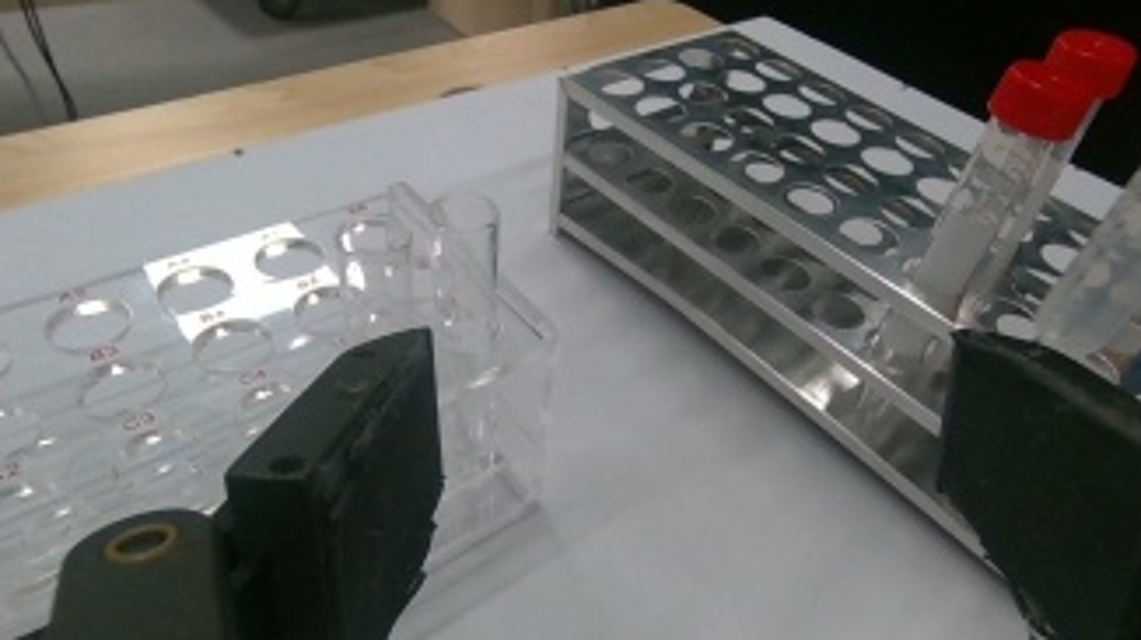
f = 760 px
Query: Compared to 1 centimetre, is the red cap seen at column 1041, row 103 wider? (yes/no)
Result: Yes
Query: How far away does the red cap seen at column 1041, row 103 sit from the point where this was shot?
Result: In this image, the depth of the red cap seen at column 1041, row 103 is roughly 17.6 centimetres.
